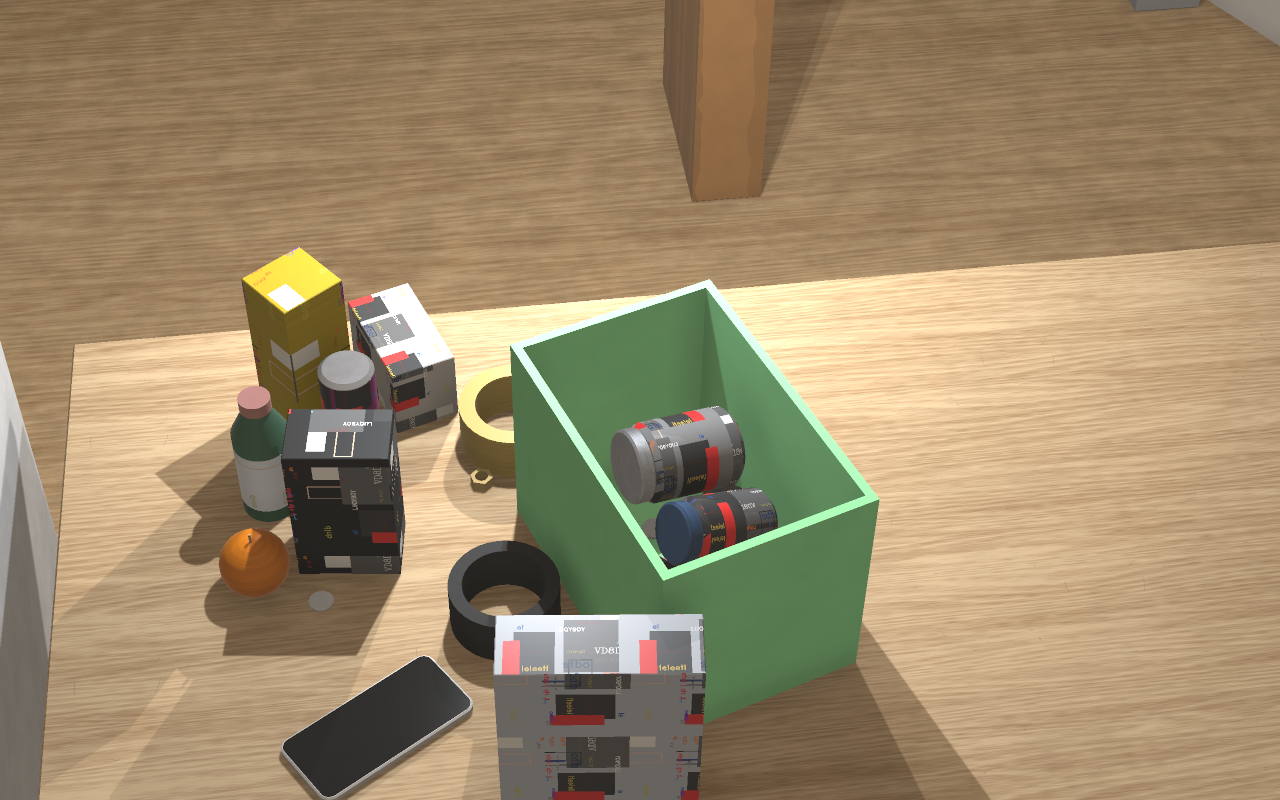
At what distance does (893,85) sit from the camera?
12.579 feet

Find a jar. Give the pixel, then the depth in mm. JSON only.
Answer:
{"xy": [677, 455], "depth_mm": 1792}

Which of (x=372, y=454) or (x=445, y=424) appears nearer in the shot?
(x=372, y=454)

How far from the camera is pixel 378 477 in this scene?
180.3cm

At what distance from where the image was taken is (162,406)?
2.048 metres

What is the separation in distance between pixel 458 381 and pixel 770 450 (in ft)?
1.288

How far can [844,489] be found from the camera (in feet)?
5.627

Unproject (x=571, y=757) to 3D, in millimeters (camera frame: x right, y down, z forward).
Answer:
(-55, 289, 1646)

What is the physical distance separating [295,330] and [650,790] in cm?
54.3

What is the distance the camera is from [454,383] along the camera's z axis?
6.612 feet

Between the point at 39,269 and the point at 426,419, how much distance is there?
1.636 m

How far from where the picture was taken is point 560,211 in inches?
140.26

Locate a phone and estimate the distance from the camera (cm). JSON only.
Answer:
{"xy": [376, 728], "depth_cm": 176.6}

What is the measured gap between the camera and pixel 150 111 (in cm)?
374.7

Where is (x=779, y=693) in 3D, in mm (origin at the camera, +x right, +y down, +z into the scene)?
(124, 261, 1808)

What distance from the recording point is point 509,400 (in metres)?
2.041

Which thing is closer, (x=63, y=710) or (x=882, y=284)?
(x=63, y=710)

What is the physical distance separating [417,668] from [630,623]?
0.950ft

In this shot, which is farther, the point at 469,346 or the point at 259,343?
the point at 469,346
